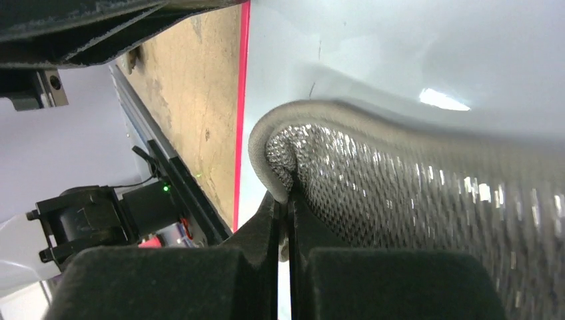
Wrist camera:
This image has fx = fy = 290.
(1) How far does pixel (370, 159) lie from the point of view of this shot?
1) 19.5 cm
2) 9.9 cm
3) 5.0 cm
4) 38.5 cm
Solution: 2)
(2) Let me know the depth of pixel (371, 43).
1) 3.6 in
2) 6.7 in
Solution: 1)
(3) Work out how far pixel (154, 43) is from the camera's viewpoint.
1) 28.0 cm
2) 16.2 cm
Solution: 1)
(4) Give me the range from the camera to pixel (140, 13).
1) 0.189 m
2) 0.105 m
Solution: 2)
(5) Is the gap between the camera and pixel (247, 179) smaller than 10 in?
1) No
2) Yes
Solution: 2)
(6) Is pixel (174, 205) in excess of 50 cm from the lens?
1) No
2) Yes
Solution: 1)
